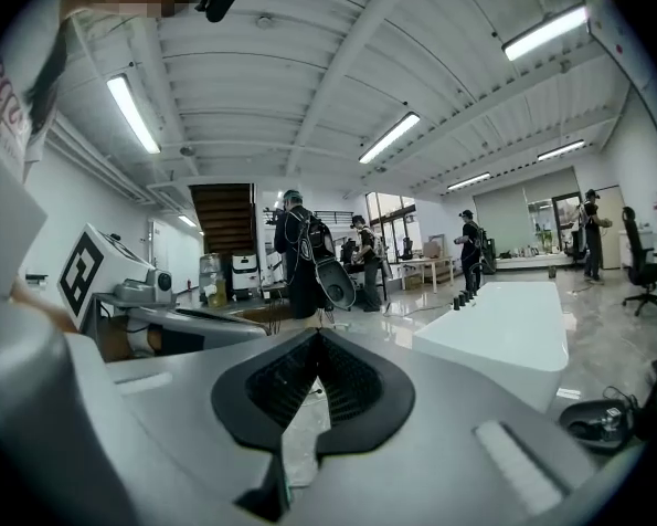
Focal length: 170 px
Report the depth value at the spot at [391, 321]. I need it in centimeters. It's roughly 233.5 centimeters from the lens.
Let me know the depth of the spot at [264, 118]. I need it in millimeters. 1565 millimeters, roughly.
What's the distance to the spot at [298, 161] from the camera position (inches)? Approximately 107.2 inches.
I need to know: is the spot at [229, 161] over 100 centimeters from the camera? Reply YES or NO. YES
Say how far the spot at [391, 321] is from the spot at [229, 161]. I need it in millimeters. I'd say 3657 millimeters.
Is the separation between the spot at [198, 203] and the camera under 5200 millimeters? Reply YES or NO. YES
